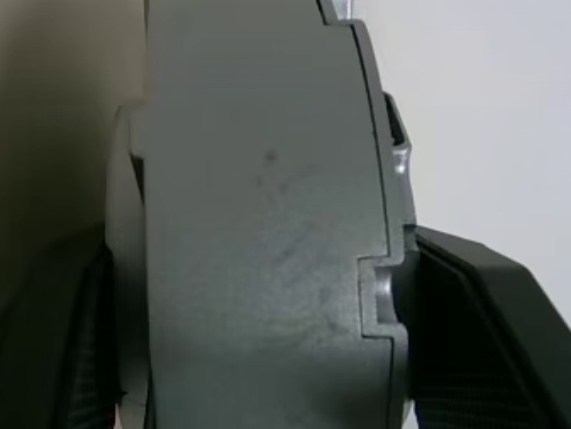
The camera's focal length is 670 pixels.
Prompt: Estimate depth: point x=283, y=178. Answer in a sentence.
Response: The scene depth at point x=283, y=178 is 8 centimeters.

Prompt: Quick one: depth of point x=148, y=267? Answer in a sentence.
Response: Point x=148, y=267 appears at a camera distance of 7 centimeters.

Prompt: What is the depth value of point x=273, y=368? Answer in a sentence.
Response: The camera sees point x=273, y=368 at a depth of 8 centimeters.

Prompt: Quick one: depth of point x=321, y=368? Answer in a sentence.
Response: By my estimate, point x=321, y=368 is 8 centimeters from the camera.

Prompt: From this vantage point, how far off is point x=222, y=312? Answer in a sentence.
Response: From the lens, point x=222, y=312 is about 7 centimeters away.

